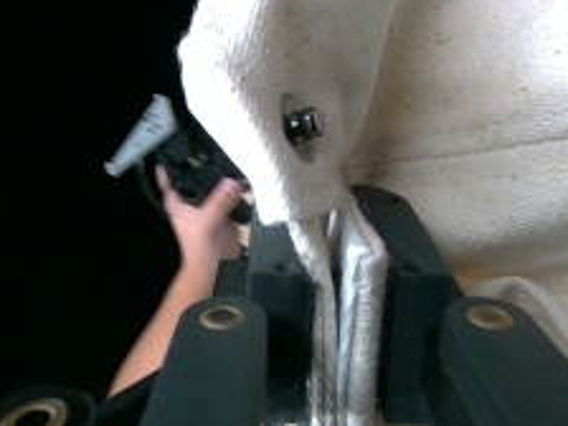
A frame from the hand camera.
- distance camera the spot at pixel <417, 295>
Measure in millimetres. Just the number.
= 79
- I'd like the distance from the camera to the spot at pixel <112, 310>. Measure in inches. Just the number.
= 51.8
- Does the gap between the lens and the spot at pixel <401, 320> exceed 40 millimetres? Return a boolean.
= true
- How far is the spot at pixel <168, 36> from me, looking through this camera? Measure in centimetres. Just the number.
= 123.2
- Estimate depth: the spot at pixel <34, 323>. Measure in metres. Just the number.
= 1.220
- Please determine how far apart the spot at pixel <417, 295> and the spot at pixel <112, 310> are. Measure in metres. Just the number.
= 1.326
